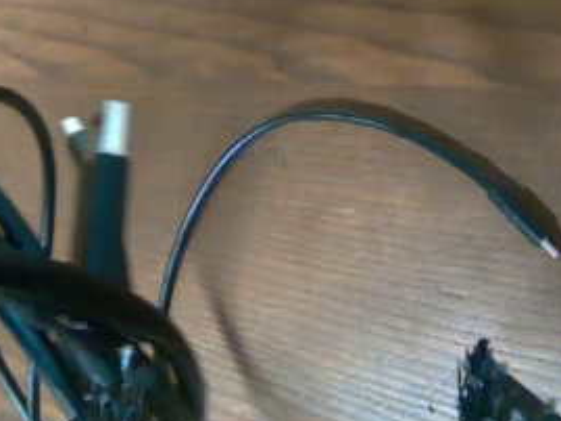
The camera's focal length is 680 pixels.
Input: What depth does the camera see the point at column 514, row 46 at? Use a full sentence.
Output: The camera sees the point at column 514, row 46 at a depth of 24.2 centimetres.
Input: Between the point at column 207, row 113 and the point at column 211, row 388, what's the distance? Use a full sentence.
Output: Measured point to point, the point at column 207, row 113 and the point at column 211, row 388 are 12.5 centimetres apart.
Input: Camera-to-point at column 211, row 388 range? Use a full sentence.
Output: Relative to the camera, the point at column 211, row 388 sits at a depth of 29.8 centimetres.
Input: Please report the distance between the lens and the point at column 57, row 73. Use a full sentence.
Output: The point at column 57, row 73 has a depth from the camera of 37.9 centimetres.
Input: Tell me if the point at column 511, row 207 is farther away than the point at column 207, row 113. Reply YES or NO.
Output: NO
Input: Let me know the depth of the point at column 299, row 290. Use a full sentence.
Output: The range from the camera to the point at column 299, row 290 is 27.9 centimetres.
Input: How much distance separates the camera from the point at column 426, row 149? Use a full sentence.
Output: Looking through the camera, the point at column 426, row 149 is about 25.6 centimetres away.
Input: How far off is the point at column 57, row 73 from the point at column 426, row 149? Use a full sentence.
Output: Measured in 3D, the distance from the point at column 426, row 149 to the point at column 57, row 73 is 22.5 centimetres.
